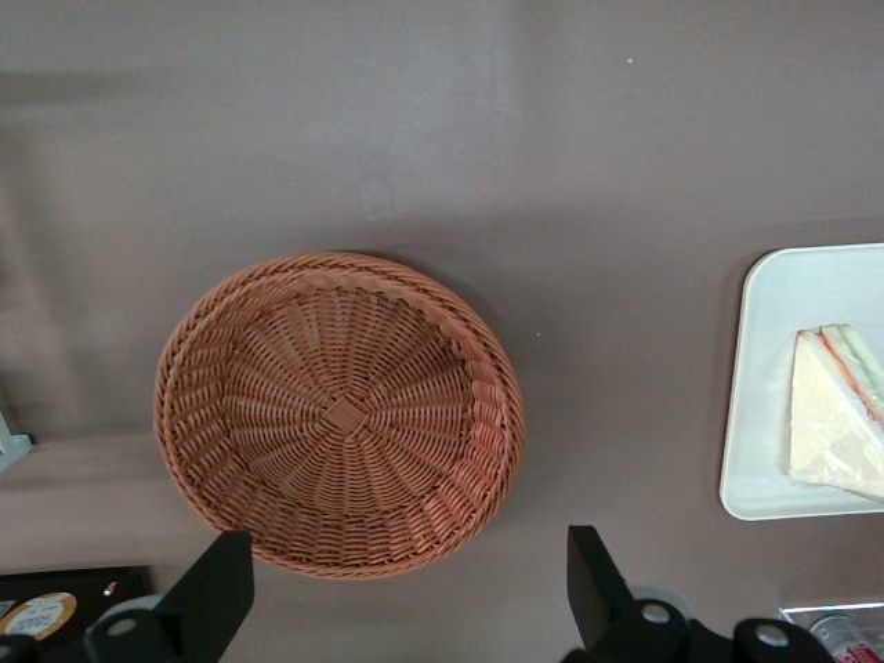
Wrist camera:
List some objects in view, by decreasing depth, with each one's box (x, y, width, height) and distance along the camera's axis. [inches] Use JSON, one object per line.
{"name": "black box", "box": [0, 566, 152, 85], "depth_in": 19.3}
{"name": "brown wicker basket", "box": [155, 253, 368, 326], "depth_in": 18.9}
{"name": "wrapped sandwich", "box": [789, 325, 95, 175], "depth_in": 17.9}
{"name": "white tray", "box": [720, 243, 164, 278], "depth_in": 17.9}

